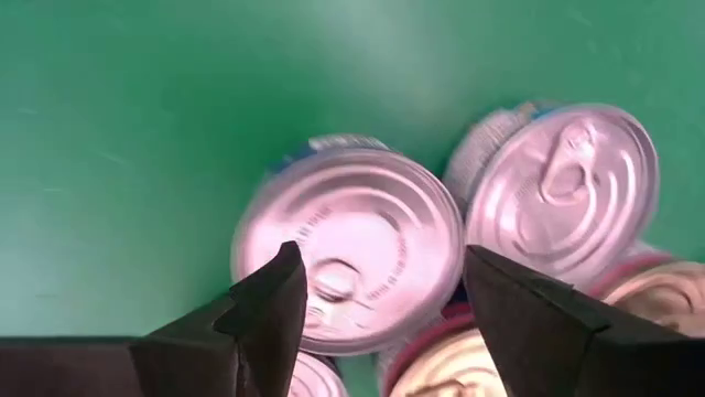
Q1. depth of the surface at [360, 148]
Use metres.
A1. 0.126m

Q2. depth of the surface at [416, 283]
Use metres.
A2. 0.144m

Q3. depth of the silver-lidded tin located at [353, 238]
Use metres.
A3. 0.133m

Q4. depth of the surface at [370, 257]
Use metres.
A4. 0.137m

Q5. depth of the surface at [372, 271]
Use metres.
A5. 0.139m

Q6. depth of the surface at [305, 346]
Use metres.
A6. 0.146m

